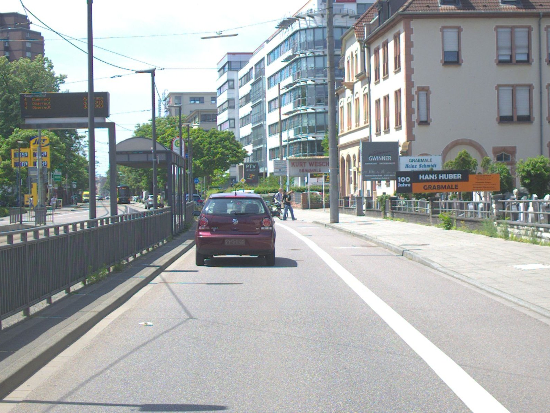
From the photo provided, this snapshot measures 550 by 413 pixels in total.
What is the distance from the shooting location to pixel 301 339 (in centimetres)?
1158

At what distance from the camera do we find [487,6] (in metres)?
67.2

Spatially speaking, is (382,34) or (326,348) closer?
(326,348)

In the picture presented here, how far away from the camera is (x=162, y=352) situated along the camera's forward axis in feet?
34.7

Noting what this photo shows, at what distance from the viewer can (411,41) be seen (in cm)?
6917

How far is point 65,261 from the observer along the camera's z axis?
1511 cm

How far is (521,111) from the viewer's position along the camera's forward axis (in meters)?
67.6

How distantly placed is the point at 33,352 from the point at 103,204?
9.48 m

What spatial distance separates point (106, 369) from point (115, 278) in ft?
29.0

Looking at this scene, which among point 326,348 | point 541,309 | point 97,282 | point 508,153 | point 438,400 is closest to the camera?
point 438,400

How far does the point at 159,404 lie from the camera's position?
8067 millimetres

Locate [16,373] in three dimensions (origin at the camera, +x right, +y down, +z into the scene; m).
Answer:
(-1.93, 1.23, 8.77)

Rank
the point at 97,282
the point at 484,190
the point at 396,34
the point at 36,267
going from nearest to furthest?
the point at 36,267 < the point at 97,282 < the point at 484,190 < the point at 396,34

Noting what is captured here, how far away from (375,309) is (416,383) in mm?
5827

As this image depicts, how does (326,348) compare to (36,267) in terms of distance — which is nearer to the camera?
(326,348)

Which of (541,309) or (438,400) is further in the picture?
(541,309)

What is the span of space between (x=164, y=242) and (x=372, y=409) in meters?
21.0

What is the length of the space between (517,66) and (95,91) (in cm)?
4882

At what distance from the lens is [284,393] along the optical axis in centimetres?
860

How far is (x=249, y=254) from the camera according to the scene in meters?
22.8

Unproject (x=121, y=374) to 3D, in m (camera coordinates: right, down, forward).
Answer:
(-1.22, 1.32, 9.37)

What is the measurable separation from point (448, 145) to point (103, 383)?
59.5 meters

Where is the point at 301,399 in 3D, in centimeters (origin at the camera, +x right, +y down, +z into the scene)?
(19, 136, 838)
